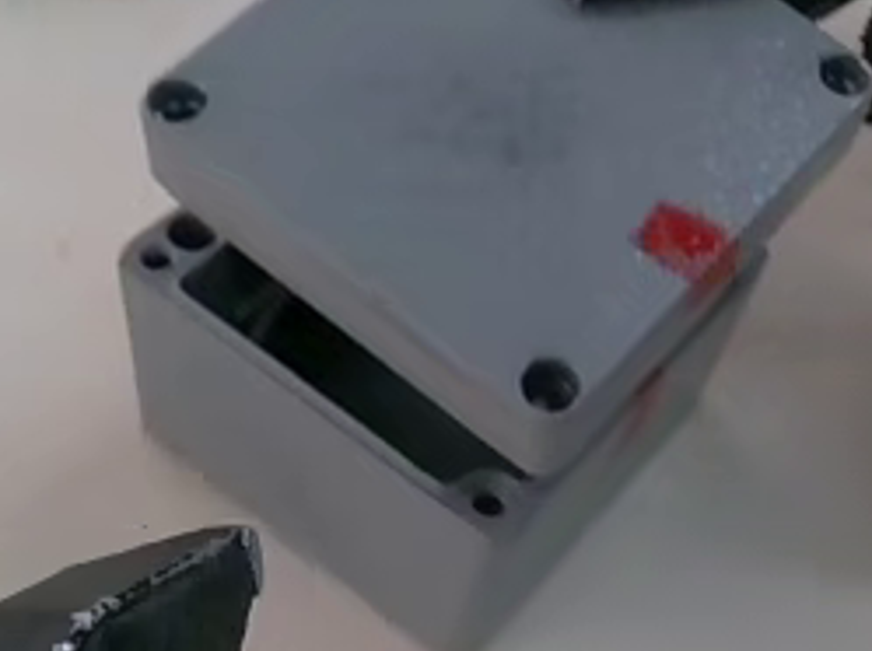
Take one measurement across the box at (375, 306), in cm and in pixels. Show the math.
True size: about 9.5 cm
Opposite edges: (231, 495), (610, 1)
Size in the image = sqrt((610 - 231)^2 + (495 - 1)^2) = 623 px
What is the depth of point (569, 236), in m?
0.173
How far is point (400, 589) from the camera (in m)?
0.206
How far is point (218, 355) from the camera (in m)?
0.189
